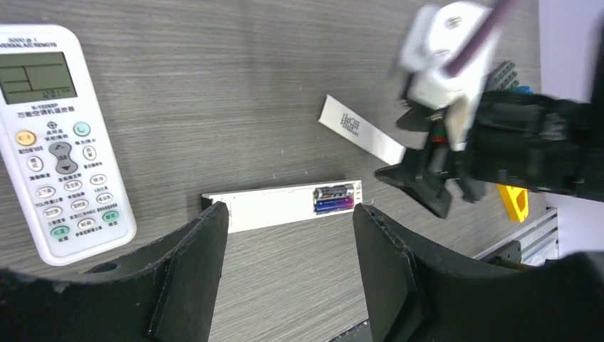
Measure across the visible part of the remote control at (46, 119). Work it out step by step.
True span ~ 13.0 cm
Opposite edges: (17, 25), (89, 256)
Span in the image = sqrt((89 - 17)**2 + (256 - 25)**2) = 242 px
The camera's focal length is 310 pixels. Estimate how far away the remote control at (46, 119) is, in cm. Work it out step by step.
Distance from the camera = focal length * true span / span in the image = 310 * 13.0 / 242 = 16.7 cm
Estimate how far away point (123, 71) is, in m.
0.20
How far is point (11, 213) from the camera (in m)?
0.17
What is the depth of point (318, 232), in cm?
30.0
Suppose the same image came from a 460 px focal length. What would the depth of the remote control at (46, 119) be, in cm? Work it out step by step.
Distance from the camera = focal length * true span / span in the image = 460 * 13.0 / 242 = 24.7 cm
